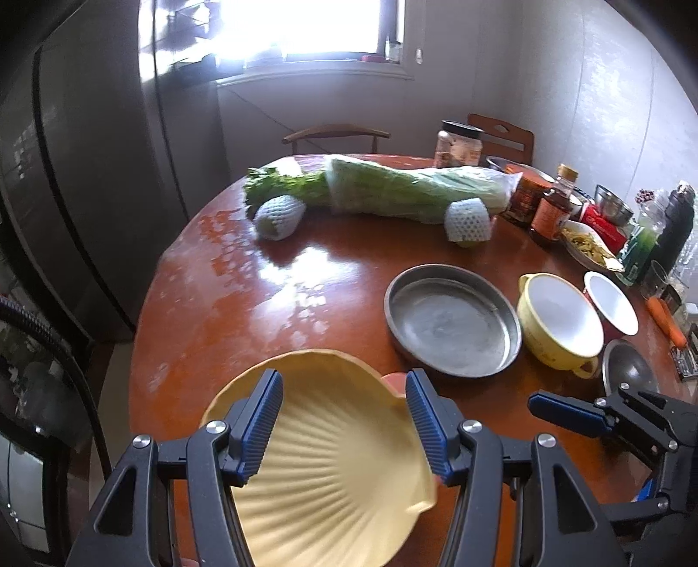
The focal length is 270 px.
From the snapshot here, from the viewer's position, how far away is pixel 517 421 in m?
0.180

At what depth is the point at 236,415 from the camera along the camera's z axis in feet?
0.276

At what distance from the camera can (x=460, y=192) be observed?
12.69 inches

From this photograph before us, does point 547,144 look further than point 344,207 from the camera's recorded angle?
Yes

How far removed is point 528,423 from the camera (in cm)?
17.8

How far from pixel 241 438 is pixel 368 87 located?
137.3cm

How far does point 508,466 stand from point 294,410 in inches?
5.40

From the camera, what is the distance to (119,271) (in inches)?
28.47

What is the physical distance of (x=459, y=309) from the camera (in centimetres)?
26.3

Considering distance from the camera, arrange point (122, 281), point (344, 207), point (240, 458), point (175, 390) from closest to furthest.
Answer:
point (240, 458), point (175, 390), point (344, 207), point (122, 281)

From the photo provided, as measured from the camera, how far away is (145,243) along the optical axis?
0.671m

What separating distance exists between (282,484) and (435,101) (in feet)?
4.939

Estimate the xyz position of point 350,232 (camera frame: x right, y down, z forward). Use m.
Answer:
(0.006, -0.097, 0.350)

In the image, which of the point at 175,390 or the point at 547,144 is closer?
the point at 175,390

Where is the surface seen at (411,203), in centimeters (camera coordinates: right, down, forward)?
(8.8, -13.9, 34.1)

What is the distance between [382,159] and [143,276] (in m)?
0.882

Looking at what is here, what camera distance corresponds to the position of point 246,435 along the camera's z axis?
0.074 metres
